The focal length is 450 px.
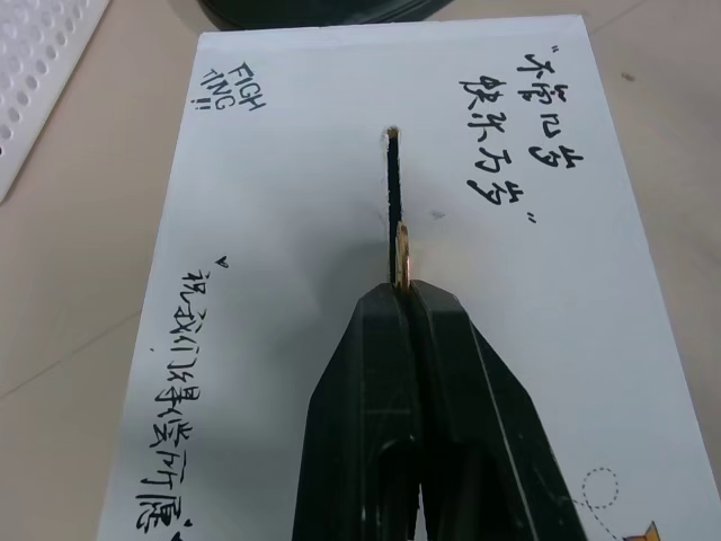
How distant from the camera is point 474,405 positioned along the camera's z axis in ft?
0.20

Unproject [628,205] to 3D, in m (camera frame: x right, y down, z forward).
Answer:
(0.067, -0.017, 0.113)

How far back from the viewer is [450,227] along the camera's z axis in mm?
113

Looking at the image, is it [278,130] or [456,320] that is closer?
[456,320]

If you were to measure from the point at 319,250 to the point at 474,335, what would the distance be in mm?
47

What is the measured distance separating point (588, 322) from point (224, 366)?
0.08 meters

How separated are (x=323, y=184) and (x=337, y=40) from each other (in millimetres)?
48

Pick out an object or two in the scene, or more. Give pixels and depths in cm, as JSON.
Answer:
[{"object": "gold coin", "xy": [402, 253], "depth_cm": 9.5}]

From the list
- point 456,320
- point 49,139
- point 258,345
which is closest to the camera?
point 456,320

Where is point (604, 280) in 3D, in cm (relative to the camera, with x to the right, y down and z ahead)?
(5.9, 0.2, 11.0)

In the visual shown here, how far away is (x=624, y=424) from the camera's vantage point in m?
0.09

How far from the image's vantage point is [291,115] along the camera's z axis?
0.408ft

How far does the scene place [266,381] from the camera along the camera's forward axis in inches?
3.89

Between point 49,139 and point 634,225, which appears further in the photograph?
point 49,139

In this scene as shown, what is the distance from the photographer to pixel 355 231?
0.364 ft

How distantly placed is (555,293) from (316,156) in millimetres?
70

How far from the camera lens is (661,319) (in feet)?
0.33

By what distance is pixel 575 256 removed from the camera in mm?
111
